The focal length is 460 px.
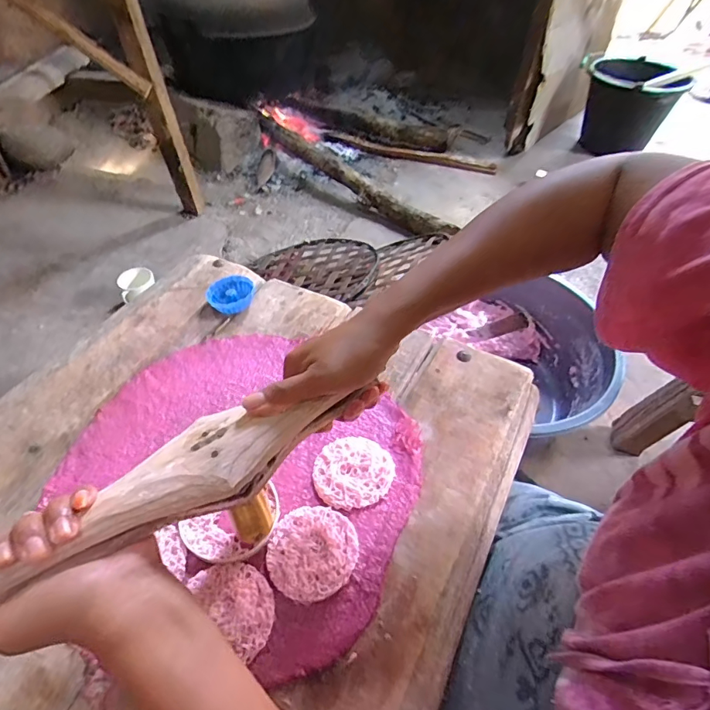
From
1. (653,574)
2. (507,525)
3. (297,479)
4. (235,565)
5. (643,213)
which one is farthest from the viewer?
(507,525)

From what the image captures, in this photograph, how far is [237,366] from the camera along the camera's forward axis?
21.24 inches

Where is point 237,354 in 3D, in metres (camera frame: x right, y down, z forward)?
(-0.144, 0.000, 0.556)

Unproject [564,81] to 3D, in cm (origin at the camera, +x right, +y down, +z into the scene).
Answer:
(67.7, -88.4, 147.7)

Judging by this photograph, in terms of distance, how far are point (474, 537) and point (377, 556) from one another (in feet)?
0.31

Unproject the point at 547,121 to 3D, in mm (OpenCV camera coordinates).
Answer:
(703, -849, 1663)

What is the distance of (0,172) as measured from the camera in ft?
4.63

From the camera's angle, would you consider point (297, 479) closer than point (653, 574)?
No

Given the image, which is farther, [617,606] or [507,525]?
[507,525]

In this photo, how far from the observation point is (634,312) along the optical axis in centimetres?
32.7

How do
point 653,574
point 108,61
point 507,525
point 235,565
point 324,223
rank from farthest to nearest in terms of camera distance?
point 324,223 > point 108,61 > point 507,525 > point 235,565 > point 653,574

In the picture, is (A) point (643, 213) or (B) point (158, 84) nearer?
(A) point (643, 213)

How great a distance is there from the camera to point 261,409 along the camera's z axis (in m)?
0.33

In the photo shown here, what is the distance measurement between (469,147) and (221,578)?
1636mm

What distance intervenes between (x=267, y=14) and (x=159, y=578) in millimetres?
1530

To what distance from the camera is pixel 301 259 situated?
116.1 centimetres

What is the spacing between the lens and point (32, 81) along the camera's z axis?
1.04 m

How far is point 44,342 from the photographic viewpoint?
3.273 ft

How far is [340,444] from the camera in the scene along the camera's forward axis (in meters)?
0.47

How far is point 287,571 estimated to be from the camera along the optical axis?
1.267 feet

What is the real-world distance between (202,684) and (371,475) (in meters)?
0.22

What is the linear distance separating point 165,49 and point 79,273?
891 millimetres

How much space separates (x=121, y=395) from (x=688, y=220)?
0.53m
